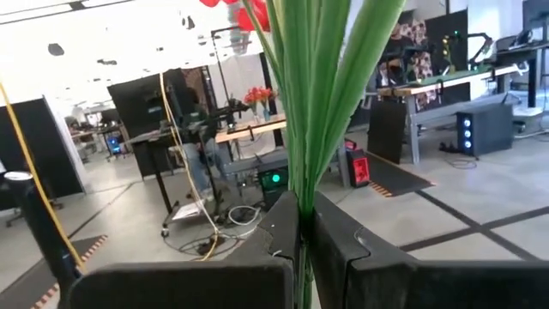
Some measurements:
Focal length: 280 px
Prompt: Estimate how far from the lens the surface at (508, 39) is.
1. 6.87m
2. 3.37m
Response: 2

Prompt: need distance the surface at (458, 96) to the surface at (272, 172)
1. 1.73m
2. 2.51m
Response: 2

Prompt: What's the depth to the surface at (334, 18)?
1. 0.03m
2. 0.02m
3. 0.08m
4. 0.05m
Response: 3

